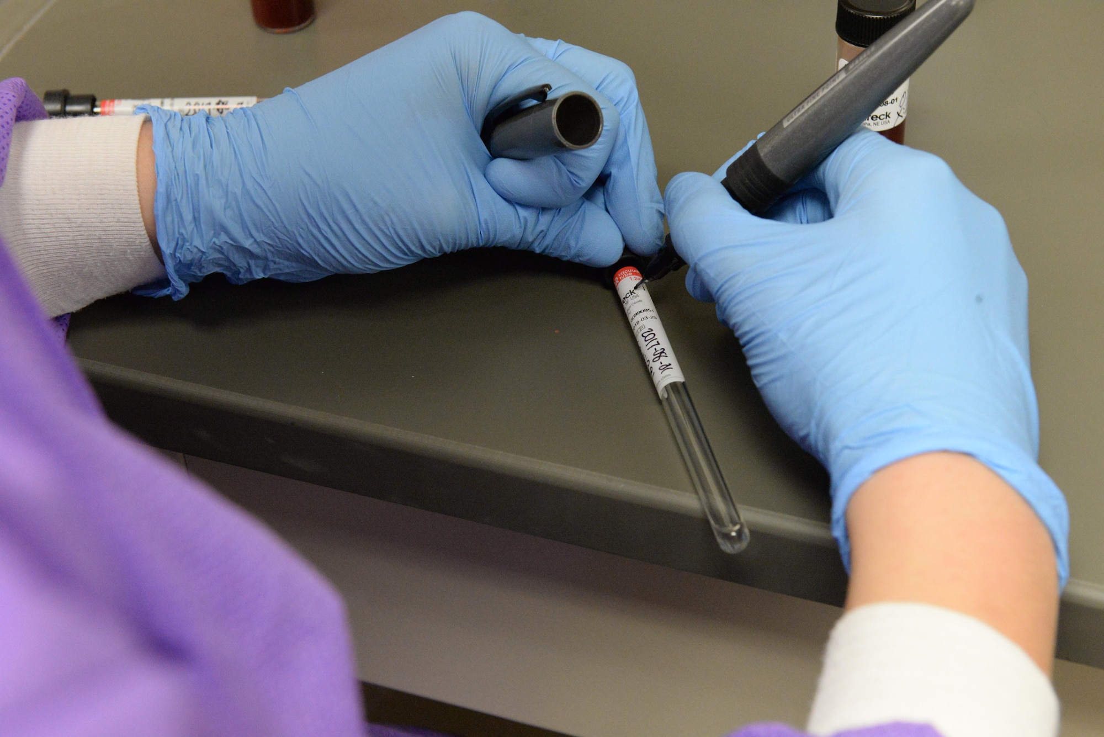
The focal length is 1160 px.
pixel <939, 121> distance from lens	40.8 cm
the glass test tube at <680, 412> camera depth	33.5 cm
pixel <61, 233> camera distance	36.8 cm
pixel <693, 158> z distance from camera	40.5 cm
